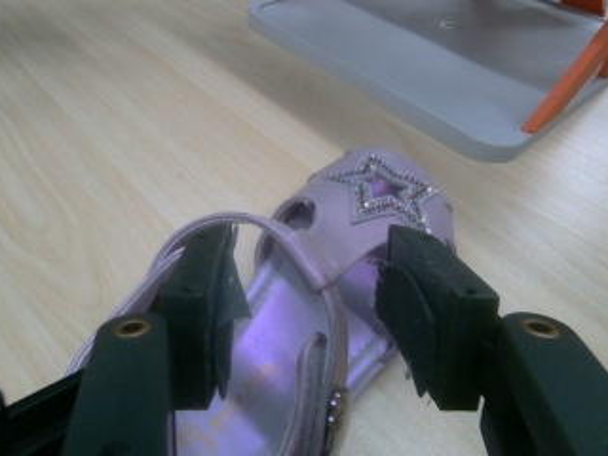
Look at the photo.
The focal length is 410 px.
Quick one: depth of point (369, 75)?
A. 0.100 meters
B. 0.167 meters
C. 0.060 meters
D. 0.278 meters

D.

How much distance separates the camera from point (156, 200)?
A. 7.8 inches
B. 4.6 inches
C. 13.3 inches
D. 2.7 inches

A.

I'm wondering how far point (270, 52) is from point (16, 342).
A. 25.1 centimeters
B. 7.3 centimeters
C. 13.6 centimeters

A.

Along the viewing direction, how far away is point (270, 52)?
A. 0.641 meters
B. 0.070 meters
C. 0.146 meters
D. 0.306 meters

D.

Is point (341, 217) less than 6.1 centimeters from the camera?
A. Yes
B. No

B.

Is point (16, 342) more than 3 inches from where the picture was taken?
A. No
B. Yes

B.

